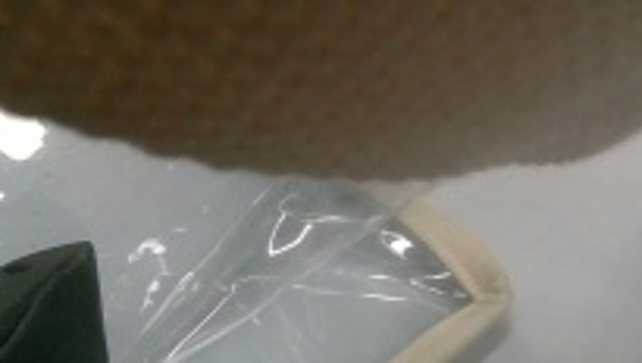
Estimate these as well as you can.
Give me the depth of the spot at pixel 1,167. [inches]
About 7.6 in.
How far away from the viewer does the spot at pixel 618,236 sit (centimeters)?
About 19.8 cm.
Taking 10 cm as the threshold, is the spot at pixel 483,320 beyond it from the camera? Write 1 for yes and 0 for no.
1
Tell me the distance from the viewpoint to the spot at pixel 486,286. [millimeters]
About 167 mm.
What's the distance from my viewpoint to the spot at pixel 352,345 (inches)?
About 6.2 in.
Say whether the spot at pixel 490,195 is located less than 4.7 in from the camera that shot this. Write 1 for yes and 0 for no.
0
